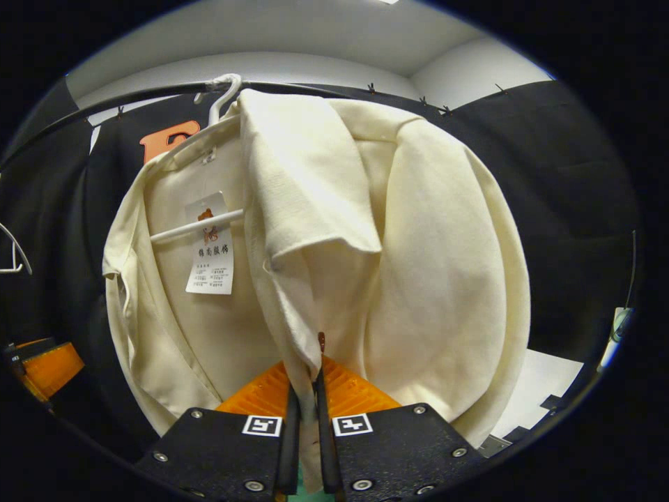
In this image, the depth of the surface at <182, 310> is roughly 0.17 m.
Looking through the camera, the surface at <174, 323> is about 0.17 m away.
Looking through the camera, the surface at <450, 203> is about 0.10 m away.
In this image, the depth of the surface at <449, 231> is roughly 0.10 m.
